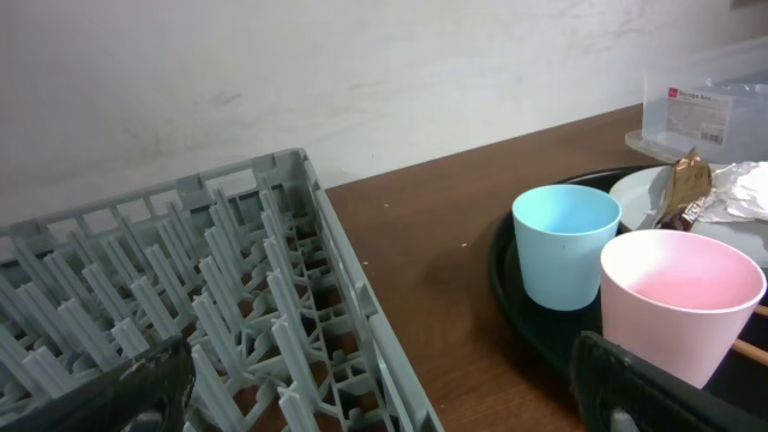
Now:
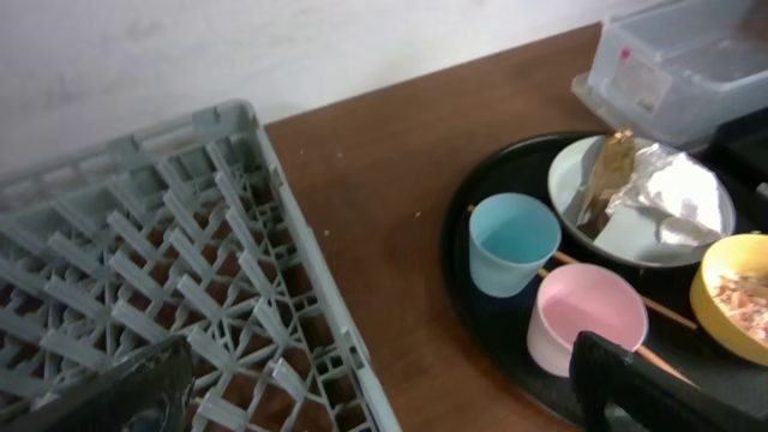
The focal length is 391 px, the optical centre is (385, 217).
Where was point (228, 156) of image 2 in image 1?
[280, 204]
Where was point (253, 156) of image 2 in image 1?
[303, 204]
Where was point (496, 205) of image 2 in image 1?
[544, 195]
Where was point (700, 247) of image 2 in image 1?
out of view
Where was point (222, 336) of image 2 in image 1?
[238, 344]
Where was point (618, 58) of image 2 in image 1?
[666, 102]
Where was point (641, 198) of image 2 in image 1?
[731, 210]
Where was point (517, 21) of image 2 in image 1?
[560, 99]
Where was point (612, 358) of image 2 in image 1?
on the gripper
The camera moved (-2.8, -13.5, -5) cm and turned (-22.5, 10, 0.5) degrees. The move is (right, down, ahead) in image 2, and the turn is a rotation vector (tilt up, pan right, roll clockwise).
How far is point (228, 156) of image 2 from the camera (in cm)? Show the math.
Same point in image 1: (280, 204)
Lens distortion: small
Without the rotation = (280, 204) rotated by (22.5, -10, -0.5) degrees = (185, 34)
Parallax in y = 34 − 156 = -122 px
Pixels from centre = 34 − 217 = -183 px
Depth = (focal length × move down − pixels from centre × move ahead) ÷ parallax = (391 × (-13.5) − (-183) × (-5)) ÷ (-122) = (-5278.5 − 915) ÷ (-122) = -6193.5 ÷ (-122) = 50.8 cm
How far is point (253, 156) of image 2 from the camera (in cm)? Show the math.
Same point in image 1: (303, 204)
Lens distortion: small
Without the rotation = (303, 204) rotated by (22.5, -10, -0.5) degrees = (214, 35)
Parallax in y = 35 − 156 = -121 px
Pixels from centre = 35 − 217 = -182 px
Depth = (focal length × move down − pixels from centre × move ahead) ÷ parallax = (391 × (-13.5) − (-182) × (-5)) ÷ (-121) = (-5278.5 − 910) ÷ (-121) = -6188.5 ÷ (-121) = 51.1 cm
